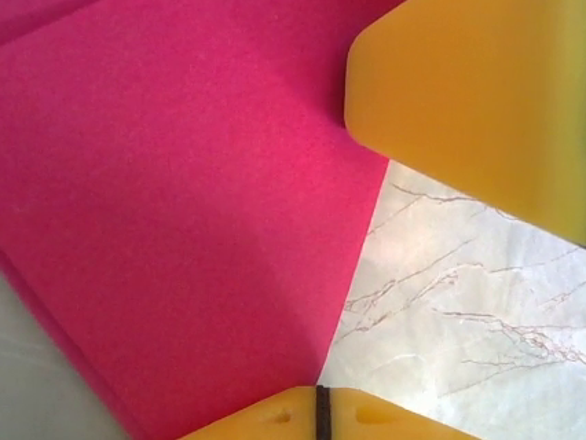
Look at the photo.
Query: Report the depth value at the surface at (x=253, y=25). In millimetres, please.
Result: 70 millimetres
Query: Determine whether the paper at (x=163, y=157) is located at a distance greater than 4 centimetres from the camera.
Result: Yep
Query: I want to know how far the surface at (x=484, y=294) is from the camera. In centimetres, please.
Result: 11.7 centimetres
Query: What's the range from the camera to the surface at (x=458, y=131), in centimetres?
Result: 6.1 centimetres
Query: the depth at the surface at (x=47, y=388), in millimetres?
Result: 69 millimetres
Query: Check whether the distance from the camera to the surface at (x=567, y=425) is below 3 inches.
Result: Nope
